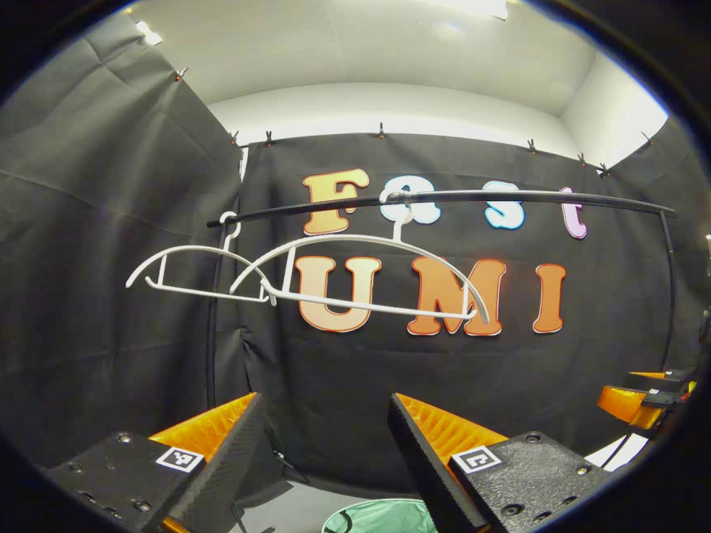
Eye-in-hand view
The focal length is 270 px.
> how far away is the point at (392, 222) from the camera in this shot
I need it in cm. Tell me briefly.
Somewhere near 96.2 cm.
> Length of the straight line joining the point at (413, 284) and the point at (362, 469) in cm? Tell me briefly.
They're about 93.6 cm apart.
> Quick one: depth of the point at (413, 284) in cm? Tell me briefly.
It's 90.0 cm away.
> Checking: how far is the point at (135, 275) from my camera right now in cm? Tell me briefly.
Estimated at 24.8 cm.
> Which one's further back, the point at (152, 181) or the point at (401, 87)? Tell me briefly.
The point at (401, 87).
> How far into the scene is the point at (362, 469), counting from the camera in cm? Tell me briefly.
Close to 80.0 cm.
